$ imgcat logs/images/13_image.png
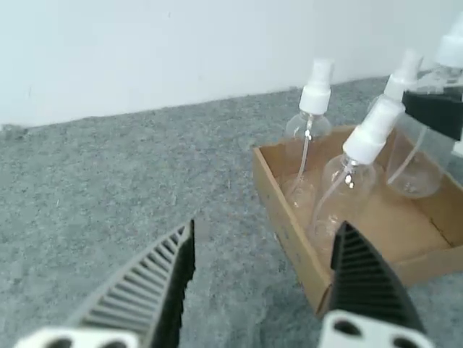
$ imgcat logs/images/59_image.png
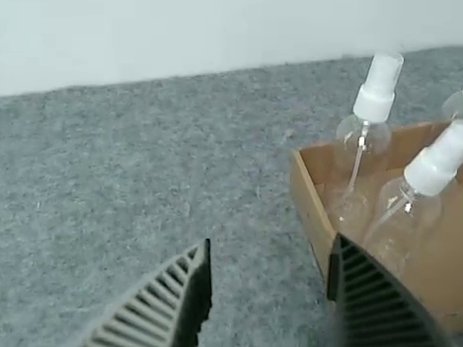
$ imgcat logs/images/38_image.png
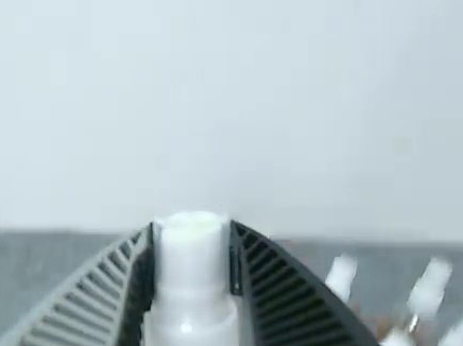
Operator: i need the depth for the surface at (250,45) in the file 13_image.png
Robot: 46.1 centimetres
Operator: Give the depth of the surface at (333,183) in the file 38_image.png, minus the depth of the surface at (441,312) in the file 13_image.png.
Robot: 30.0 centimetres
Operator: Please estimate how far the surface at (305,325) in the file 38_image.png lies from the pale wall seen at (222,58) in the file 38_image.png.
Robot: 38.9 centimetres
